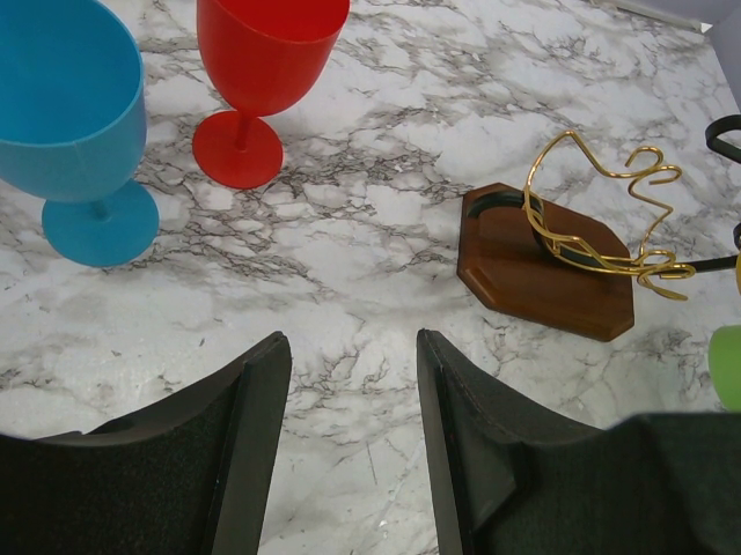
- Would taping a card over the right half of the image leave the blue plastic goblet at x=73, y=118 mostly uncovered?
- yes
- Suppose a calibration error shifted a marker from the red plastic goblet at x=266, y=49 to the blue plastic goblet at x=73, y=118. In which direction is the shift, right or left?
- left
